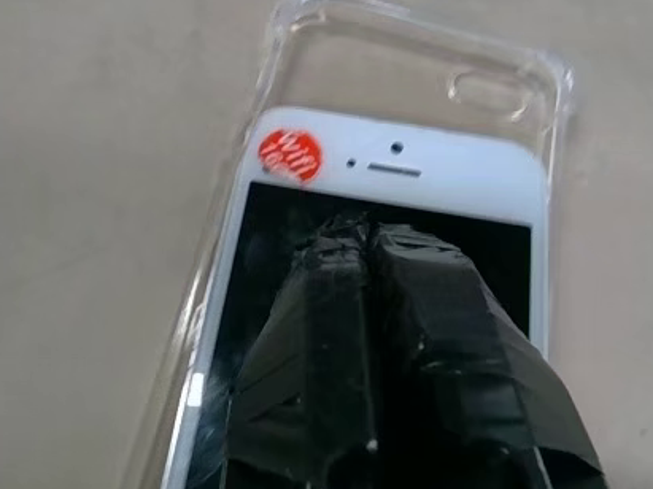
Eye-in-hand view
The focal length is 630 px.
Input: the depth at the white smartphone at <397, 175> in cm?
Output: Somewhere near 12.0 cm.
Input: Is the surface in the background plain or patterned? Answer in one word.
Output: Plain
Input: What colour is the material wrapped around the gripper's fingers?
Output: The material around the fingers is black.
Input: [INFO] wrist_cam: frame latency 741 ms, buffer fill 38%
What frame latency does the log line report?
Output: 741 ms
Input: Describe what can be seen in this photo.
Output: A white smartphone with a dark screen and a round red sticker near its top corner lies over a clear phone case on a plain, pale surface. Two gripper fingers wrapped in shiny black material reach in from the bottom, covering part of the screen.
